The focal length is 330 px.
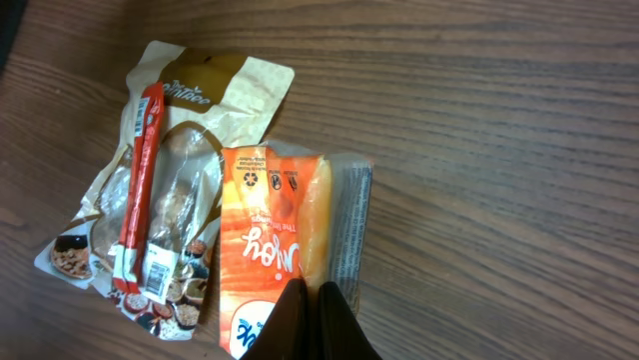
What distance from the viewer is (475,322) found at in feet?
0.63

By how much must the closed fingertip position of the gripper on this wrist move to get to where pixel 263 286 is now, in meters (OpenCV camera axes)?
(-0.017, 0.000, 0.009)

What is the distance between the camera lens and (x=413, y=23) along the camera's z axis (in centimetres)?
22.6

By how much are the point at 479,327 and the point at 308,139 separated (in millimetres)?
164

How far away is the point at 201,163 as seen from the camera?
9.59 inches

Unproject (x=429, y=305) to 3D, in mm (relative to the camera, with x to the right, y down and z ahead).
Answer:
(71, 79, 202)

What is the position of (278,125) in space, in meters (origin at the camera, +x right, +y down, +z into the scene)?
(-0.030, -0.041, 0.250)

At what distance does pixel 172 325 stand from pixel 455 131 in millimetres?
241

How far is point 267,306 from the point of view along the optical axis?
102mm

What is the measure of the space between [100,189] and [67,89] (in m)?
0.14

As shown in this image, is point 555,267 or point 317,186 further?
point 555,267

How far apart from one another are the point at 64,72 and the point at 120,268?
0.24 m

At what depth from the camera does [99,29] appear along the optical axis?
0.33m

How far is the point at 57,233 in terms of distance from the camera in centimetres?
31.6

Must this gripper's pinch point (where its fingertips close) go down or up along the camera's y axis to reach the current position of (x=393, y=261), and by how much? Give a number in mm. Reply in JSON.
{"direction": "down", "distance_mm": 19}

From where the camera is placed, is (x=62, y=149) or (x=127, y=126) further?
(x=62, y=149)

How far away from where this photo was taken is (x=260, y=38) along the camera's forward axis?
0.27 m

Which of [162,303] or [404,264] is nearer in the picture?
[404,264]

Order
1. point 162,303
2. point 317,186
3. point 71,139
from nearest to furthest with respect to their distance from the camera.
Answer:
point 317,186 → point 162,303 → point 71,139

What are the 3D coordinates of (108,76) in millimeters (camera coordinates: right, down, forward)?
(-206, -101, 317)

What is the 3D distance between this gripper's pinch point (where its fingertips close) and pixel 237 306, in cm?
3.0

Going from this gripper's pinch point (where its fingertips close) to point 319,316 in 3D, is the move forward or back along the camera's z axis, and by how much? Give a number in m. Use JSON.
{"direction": "back", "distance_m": 0.019}

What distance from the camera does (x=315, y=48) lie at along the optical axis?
24.8cm

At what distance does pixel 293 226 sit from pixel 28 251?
0.37 meters

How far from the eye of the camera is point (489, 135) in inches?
7.94

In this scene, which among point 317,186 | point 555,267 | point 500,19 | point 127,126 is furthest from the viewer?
point 127,126

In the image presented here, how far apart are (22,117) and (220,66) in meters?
0.26
